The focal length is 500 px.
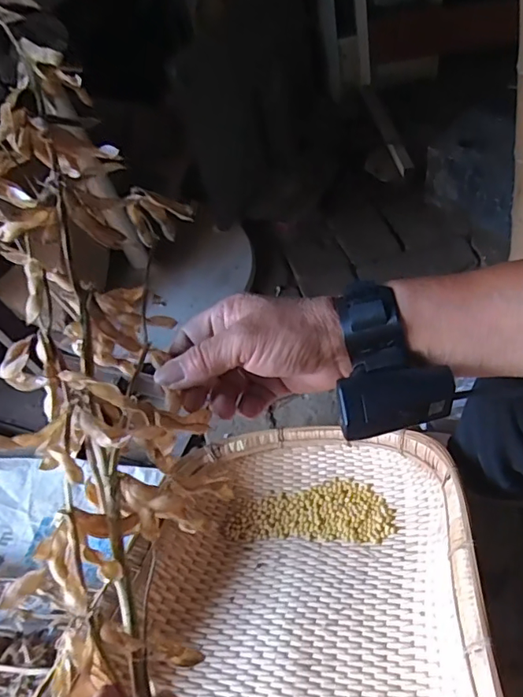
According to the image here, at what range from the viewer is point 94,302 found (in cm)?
35.4

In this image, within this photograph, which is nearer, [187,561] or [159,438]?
[159,438]

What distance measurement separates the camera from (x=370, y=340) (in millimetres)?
297

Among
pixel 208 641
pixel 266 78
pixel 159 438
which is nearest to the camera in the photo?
pixel 159 438

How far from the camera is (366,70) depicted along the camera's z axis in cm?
128.2

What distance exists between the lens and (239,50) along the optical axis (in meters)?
1.189

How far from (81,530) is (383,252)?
86.3cm

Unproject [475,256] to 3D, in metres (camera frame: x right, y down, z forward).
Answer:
(0.442, -0.187, 0.952)

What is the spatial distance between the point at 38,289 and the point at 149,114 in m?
0.877

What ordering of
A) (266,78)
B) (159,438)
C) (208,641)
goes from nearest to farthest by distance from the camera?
(159,438), (208,641), (266,78)

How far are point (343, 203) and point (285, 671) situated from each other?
0.882m

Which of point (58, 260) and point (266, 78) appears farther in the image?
point (266, 78)

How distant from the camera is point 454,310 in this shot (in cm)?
28.1

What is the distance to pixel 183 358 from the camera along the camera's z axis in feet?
1.057

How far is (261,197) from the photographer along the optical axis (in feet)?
3.688

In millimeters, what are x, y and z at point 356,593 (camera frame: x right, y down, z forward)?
(127, 307, 610)

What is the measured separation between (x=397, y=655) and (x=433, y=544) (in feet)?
0.437

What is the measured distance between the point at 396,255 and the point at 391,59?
0.590 meters

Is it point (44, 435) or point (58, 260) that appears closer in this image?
point (44, 435)

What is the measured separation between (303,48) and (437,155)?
0.489 metres

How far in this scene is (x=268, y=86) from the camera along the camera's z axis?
1.241 m

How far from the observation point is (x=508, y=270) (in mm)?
279

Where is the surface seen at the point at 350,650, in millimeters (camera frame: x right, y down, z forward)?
(108, 345, 555)
